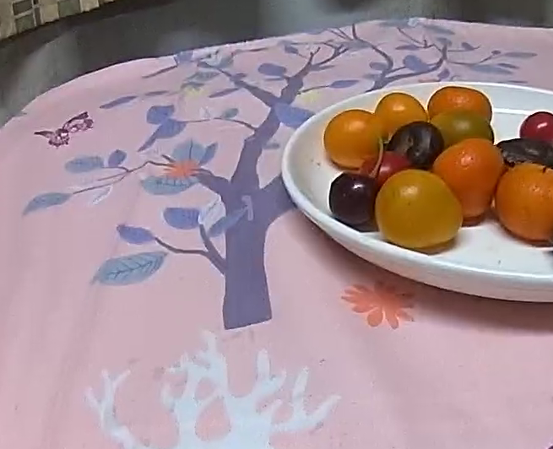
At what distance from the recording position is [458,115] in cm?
30.5

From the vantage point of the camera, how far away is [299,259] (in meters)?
0.26

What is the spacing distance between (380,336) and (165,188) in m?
0.20

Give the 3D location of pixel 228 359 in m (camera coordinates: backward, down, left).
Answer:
(-0.212, 0.055, 0.021)

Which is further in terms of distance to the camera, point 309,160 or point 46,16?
point 46,16

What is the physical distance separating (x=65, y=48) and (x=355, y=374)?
1096 mm

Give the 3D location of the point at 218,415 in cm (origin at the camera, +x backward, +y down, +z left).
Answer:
(-18.8, 7.0, 2.4)

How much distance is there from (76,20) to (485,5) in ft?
2.83

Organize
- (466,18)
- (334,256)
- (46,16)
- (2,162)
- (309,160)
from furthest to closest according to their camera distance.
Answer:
(466,18)
(46,16)
(2,162)
(309,160)
(334,256)

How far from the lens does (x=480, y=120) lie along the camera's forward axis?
0.30 m

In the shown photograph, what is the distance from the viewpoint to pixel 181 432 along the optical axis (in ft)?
0.60

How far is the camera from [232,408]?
7.46 inches

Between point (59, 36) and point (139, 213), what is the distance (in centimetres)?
91.5

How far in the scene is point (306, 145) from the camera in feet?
1.05

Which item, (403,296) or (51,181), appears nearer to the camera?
(403,296)

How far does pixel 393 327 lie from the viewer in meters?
0.21

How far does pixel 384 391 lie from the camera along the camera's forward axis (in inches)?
7.18

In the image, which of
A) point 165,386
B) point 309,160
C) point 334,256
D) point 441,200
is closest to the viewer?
point 165,386

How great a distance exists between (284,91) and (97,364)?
1.026ft

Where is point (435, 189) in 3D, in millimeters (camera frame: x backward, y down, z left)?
(-231, -17, -72)

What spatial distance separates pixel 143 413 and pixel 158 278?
8.6 cm

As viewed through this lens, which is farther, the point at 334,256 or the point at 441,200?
the point at 334,256

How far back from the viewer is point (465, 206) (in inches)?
9.67
